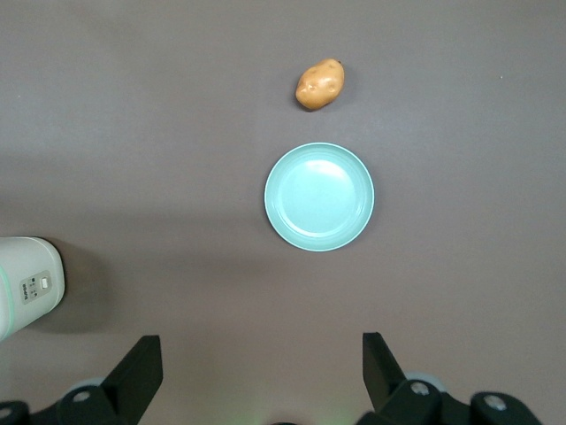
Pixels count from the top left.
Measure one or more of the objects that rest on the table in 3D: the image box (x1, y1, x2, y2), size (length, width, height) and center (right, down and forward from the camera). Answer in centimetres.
- turquoise plate: [264, 143, 374, 251]; [19.4, 19.3, 2.0]; [6.7, -2.7, 63.3] cm

